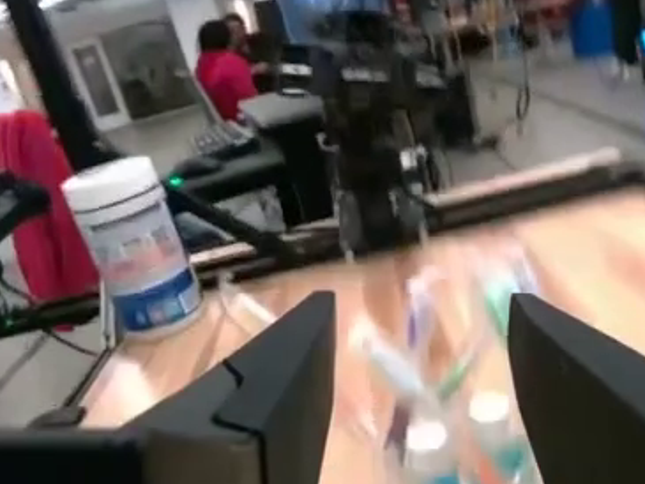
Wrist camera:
1. What's the camera depth reading for the point at (214, 292)?
0.82 m
2. Which one is closer up, the point at (592, 62) or the point at (0, 391)?
the point at (0, 391)
3. Find out if the point at (161, 43) is farther than 9 m from the camera
Reply YES or NO.
NO
4. How far off is the point at (76, 13) from the point at (592, 62)?
4.97 m
5. Depth to the point at (76, 13), please.
5.13 m
6. Please tell me the depth of the point at (513, 257) as seen from the camera.
0.68 m
7. The point at (112, 218) closer than 1.4 m to the lens? Reply YES or NO.
YES
